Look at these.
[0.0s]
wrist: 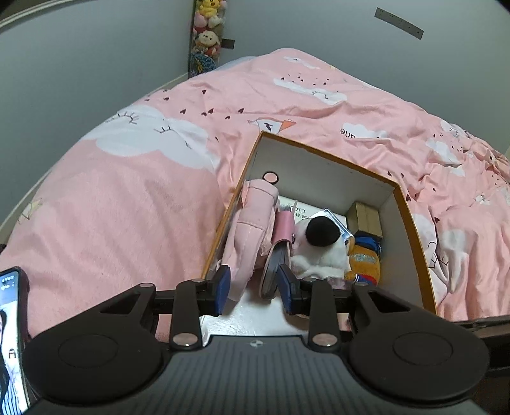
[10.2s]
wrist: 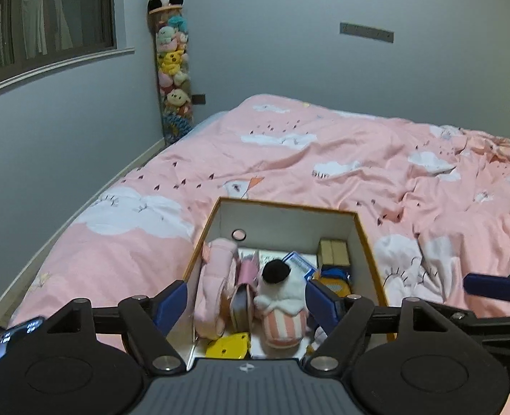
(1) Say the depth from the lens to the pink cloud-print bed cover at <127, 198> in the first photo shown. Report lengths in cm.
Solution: 18.1 cm
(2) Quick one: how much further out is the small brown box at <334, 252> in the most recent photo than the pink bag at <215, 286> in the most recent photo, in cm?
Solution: 9.8 cm
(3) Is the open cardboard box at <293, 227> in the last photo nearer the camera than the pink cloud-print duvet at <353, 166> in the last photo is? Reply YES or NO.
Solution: YES
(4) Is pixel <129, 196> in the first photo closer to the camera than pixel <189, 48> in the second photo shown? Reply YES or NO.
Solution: YES
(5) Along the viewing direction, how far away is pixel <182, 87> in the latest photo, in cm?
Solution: 185.6 cm
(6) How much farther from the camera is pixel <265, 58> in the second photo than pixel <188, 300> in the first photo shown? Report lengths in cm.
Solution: 166.6 cm
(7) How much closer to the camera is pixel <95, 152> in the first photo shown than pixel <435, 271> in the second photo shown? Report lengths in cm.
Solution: 16.2 cm
